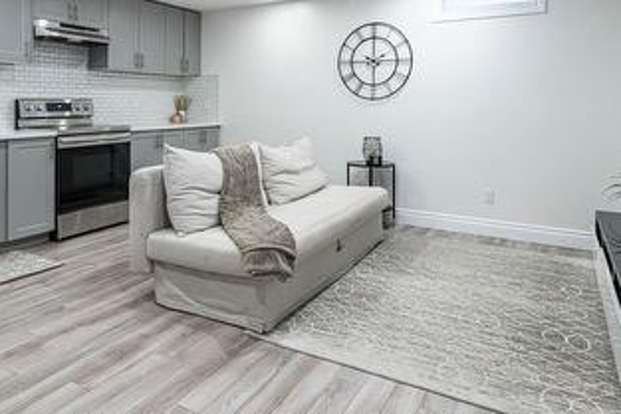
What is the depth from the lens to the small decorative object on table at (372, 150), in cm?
505.5
